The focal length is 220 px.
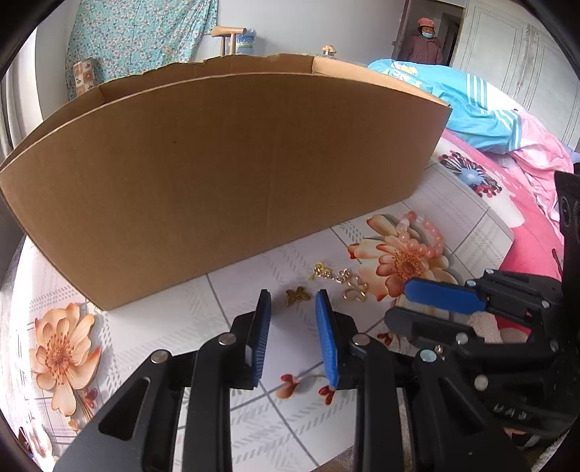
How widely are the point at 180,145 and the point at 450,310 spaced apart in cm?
17.1

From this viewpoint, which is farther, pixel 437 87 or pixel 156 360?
pixel 437 87

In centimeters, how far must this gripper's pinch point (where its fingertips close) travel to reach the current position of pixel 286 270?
2.4

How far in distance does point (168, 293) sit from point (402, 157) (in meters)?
0.192

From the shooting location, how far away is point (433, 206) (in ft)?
0.691

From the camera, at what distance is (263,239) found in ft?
0.460

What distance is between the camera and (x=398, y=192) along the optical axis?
0.191 metres

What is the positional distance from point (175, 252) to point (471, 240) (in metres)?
0.268

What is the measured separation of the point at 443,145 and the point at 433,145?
0.214 meters

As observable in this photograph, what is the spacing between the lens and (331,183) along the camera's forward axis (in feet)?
0.427

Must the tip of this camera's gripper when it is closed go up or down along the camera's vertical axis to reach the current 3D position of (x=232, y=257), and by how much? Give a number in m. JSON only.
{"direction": "up", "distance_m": 0.027}

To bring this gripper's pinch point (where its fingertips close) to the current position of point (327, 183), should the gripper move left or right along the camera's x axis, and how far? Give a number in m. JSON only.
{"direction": "right", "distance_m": 0.022}

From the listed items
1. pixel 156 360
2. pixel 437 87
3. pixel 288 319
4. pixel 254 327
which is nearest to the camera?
pixel 156 360

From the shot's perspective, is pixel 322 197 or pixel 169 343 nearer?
pixel 169 343

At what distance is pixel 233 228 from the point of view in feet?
0.385

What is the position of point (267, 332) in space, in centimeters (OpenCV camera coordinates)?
(-1.1, 4.3, 10.4)

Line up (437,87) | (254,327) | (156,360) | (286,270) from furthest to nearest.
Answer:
(437,87), (286,270), (254,327), (156,360)

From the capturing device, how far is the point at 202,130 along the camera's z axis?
0.067 meters

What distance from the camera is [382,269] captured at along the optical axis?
155mm

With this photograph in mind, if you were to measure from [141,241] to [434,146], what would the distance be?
0.235 m

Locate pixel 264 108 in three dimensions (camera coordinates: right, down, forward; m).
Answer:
(-0.010, -0.051, 0.072)

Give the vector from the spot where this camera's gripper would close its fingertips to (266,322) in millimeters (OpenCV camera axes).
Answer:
(-11, 3, -27)

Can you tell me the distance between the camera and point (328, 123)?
0.091 metres

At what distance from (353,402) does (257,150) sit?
134 mm

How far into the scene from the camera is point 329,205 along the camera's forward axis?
148mm

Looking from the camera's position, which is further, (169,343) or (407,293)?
(407,293)

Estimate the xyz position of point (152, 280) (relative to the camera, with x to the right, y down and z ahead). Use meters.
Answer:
(-0.081, 0.021, 0.112)
